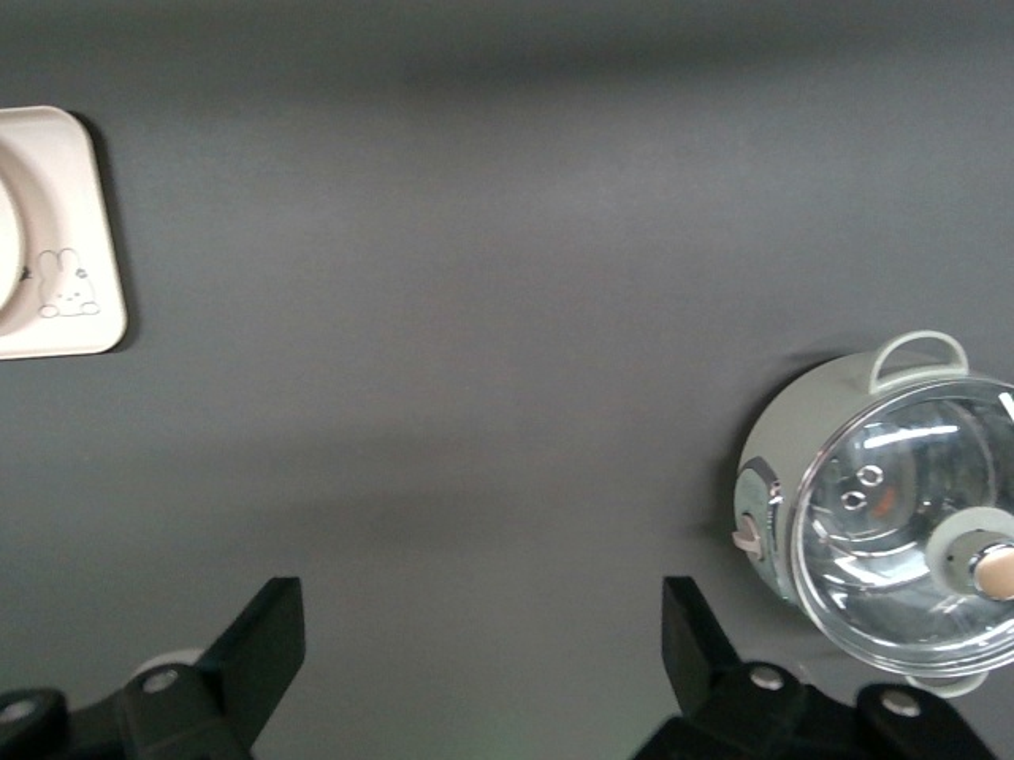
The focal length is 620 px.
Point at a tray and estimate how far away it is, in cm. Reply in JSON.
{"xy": [72, 238], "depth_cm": 56.5}
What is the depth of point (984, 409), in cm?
48.4
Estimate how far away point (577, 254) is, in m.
0.56
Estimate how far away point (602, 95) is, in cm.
52.8
